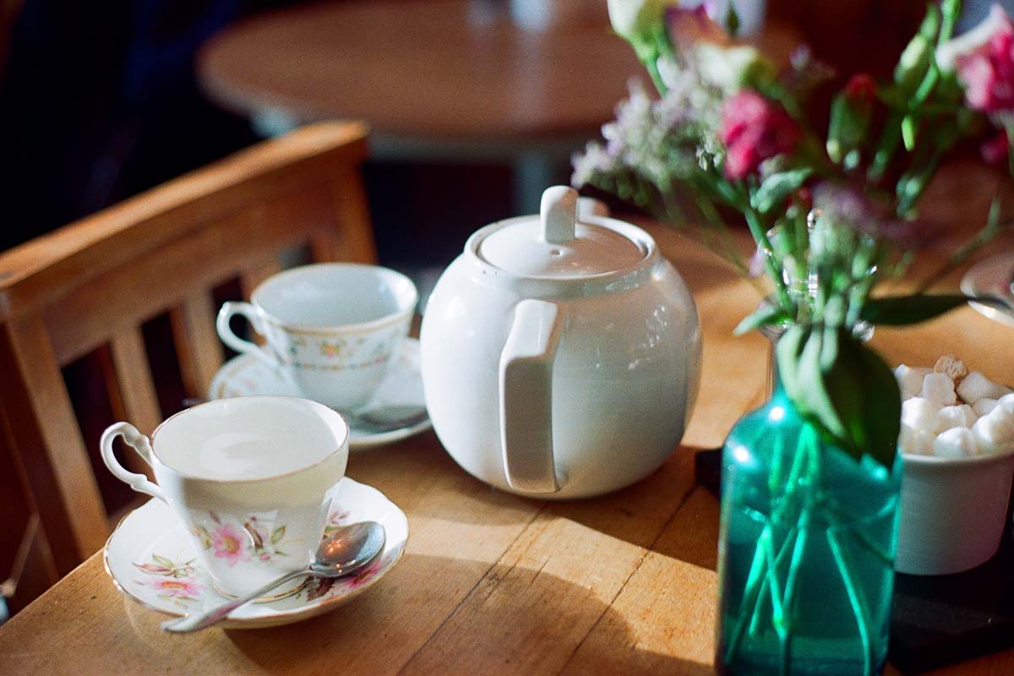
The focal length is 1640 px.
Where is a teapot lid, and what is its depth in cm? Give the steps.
Location: (558, 242)
Opposite edges: (483, 240), (646, 253)
Apparent size = √((646 − 483)² + (253 − 240)²) = 164 px
True size ≈ 8.4 cm
Depth = focal length × true size ÷ apparent size = 1640 × 8.4 ÷ 164 = 84.0 cm
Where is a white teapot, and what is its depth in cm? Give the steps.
Location: (561, 352)
Opposite edges: (558, 496), (561, 186)
Apparent size = √((561 − 558)² + (496 − 186)²) = 310 px
True size ≈ 15.8 cm
Depth = focal length × true size ÷ apparent size = 1640 × 15.8 ÷ 310 = 83.6 cm
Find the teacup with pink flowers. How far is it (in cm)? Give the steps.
Location: (243, 482)
Opposite edges: (101, 449), (329, 502)
Apparent size = √((329 − 101)² + (502 − 449)²) = 234 px
True size ≈ 11.1 cm
Depth = focal length × true size ÷ apparent size = 1640 × 11.1 ÷ 234 = 77.8 cm
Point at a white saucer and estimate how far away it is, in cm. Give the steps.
Location: (188, 587)
Opposite edges: (108, 572), (404, 550)
Apparent size = √((404 − 108)² + (572 − 550)²) = 297 px
True size ≈ 14.5 cm
Depth = focal length × true size ÷ apparent size = 1640 × 14.5 ÷ 297 = 80.1 cm
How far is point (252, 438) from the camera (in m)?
0.840
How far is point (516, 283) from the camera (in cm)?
82.2
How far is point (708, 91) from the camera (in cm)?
66.8
